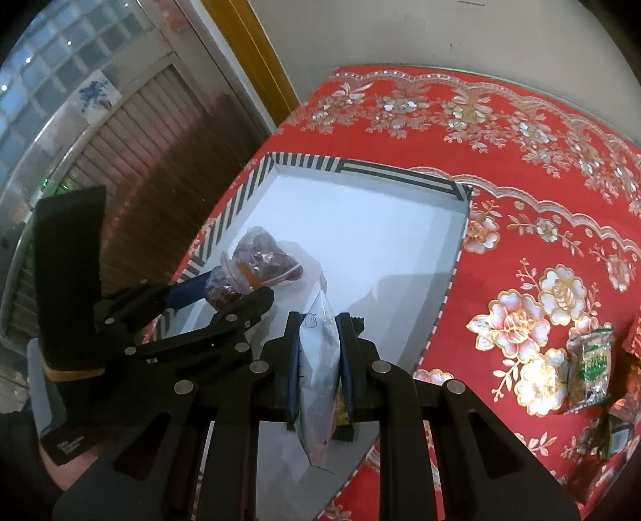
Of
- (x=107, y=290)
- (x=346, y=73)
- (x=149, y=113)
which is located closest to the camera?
(x=149, y=113)

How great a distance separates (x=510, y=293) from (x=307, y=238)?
190 mm

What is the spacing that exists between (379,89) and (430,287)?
34.5 centimetres

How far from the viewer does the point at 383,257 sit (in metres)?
0.202

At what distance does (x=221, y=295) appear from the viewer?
0.569 ft

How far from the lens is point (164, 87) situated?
0.318 meters

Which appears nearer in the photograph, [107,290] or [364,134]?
[364,134]

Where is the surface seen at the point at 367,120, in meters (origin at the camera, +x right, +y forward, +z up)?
(0.069, 0.297, 0.196)

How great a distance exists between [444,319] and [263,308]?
134mm

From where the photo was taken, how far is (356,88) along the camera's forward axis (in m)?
0.350

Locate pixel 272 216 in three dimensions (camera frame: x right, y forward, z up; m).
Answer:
(-0.049, 0.264, 0.050)

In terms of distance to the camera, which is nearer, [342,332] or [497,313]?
[342,332]

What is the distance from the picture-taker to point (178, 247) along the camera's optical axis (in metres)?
0.481

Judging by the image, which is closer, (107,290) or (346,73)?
(107,290)

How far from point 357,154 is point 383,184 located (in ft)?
0.254

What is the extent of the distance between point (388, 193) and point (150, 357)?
0.228 metres

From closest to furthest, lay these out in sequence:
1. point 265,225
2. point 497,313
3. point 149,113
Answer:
point 497,313 → point 265,225 → point 149,113

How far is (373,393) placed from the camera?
71 millimetres

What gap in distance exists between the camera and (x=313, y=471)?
14.2 centimetres

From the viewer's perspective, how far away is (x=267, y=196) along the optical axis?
0.281 meters

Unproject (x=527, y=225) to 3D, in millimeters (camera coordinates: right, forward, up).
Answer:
(197, 168, 35)

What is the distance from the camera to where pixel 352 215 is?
9.10 inches

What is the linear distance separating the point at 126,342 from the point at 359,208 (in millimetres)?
216
